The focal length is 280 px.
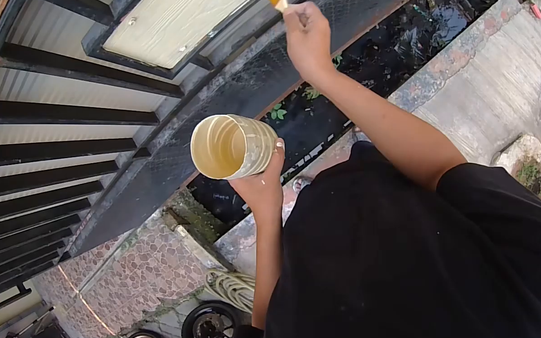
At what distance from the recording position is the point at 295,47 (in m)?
0.39

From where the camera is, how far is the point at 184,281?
174.5 centimetres

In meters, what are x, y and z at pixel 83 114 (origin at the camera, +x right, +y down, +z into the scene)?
(-0.367, -0.095, 0.445)

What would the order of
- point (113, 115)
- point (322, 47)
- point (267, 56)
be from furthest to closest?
point (267, 56), point (113, 115), point (322, 47)

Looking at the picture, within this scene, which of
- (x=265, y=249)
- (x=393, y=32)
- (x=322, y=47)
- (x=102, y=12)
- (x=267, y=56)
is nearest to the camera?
(x=102, y=12)

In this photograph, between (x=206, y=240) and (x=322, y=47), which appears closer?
(x=322, y=47)

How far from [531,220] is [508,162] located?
4.698 feet

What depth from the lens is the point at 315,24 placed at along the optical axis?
38.2 cm

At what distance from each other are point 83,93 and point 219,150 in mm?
299

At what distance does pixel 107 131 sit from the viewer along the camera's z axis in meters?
0.59

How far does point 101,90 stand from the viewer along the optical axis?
465 millimetres

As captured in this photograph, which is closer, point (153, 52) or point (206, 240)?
point (153, 52)

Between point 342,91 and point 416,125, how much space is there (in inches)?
4.80

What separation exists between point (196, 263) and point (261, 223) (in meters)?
1.39

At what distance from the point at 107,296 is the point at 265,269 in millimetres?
2357

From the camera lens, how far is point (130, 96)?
55.4cm

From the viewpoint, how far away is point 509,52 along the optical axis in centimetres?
108.0

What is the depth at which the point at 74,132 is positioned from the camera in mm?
483

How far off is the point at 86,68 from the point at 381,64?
1.65 m

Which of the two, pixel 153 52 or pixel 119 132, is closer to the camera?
pixel 153 52

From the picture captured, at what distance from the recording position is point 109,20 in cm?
27.9

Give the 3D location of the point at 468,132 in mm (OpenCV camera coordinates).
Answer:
(1069, -182, 1222)

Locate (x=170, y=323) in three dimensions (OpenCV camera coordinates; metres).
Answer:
(-0.845, 1.270, 1.931)
